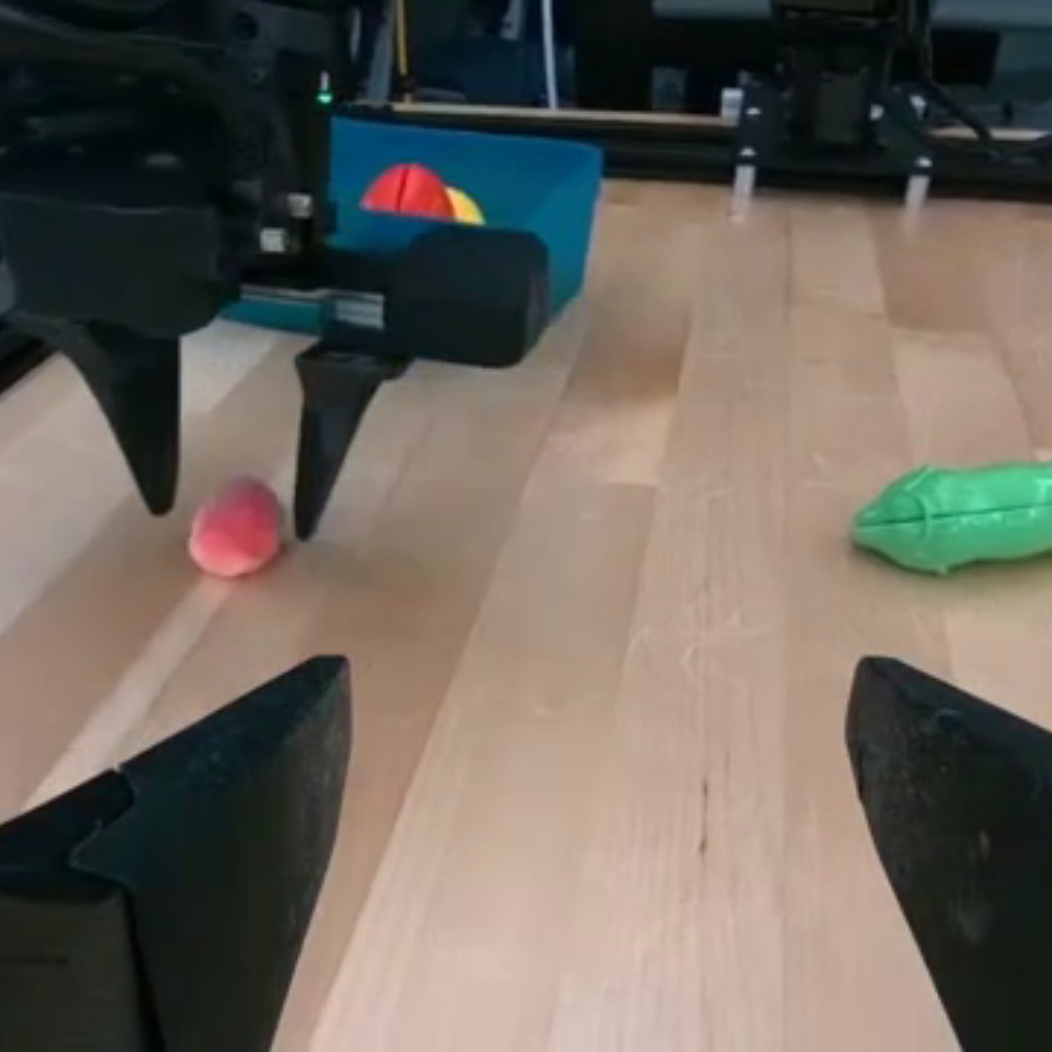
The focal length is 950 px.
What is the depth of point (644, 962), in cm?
20.1
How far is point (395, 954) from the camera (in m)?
0.202
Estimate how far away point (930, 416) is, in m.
0.384
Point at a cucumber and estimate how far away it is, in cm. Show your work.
Pixel: (957, 515)
Opposite edges: (984, 467), (990, 560)
Size in pixels = √((990 - 984)² + (560 - 467)²) = 93 px
True size ≈ 3.0 cm
Depth = focal length × true size / size in pixels = 950 × 3.0 / 93 = 30.6 cm
